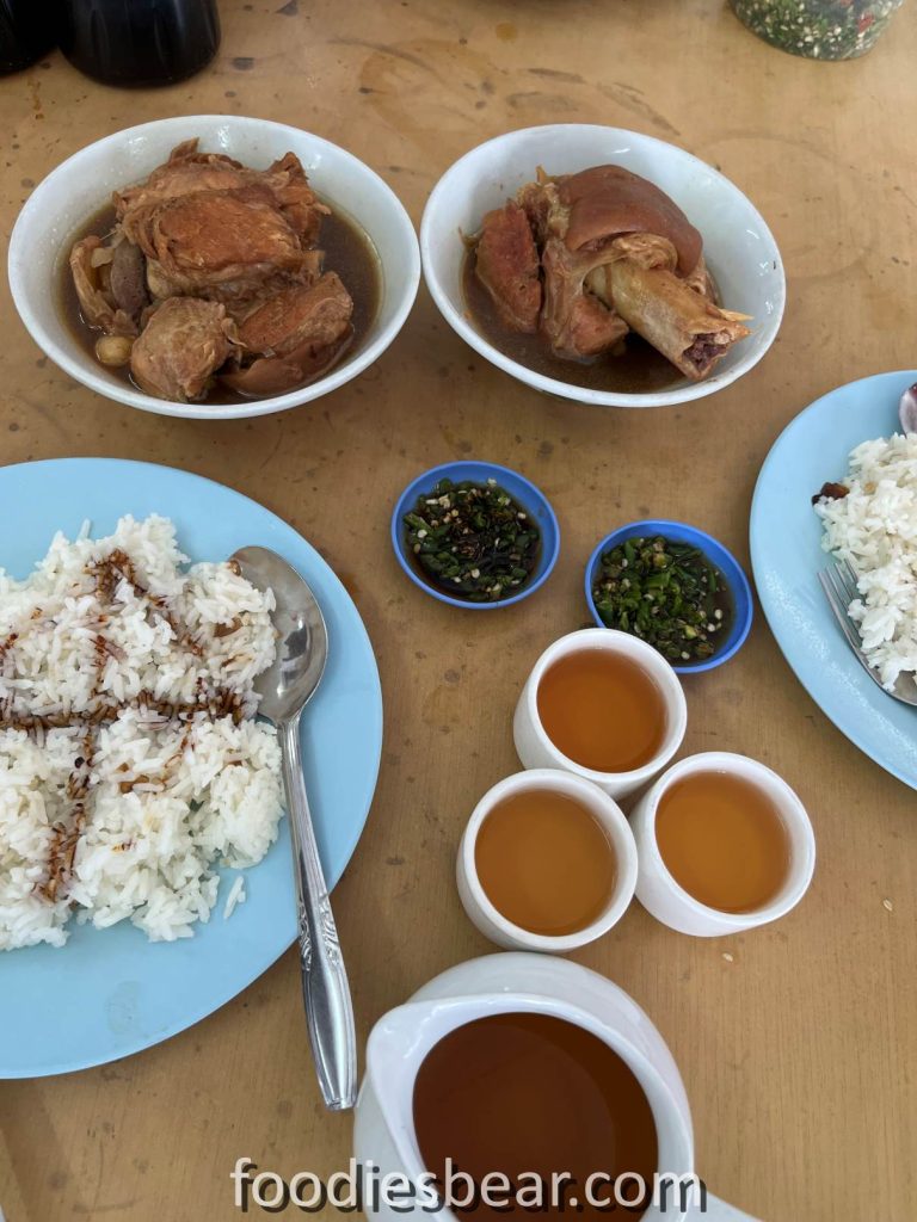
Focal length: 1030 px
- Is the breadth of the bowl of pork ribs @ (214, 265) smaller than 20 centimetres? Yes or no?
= Yes.
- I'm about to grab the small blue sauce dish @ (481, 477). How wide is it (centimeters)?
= 6.4
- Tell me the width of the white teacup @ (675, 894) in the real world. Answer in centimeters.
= 5.6
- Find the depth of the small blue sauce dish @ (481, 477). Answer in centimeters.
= 40.5
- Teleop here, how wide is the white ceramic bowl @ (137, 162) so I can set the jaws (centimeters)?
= 15.8
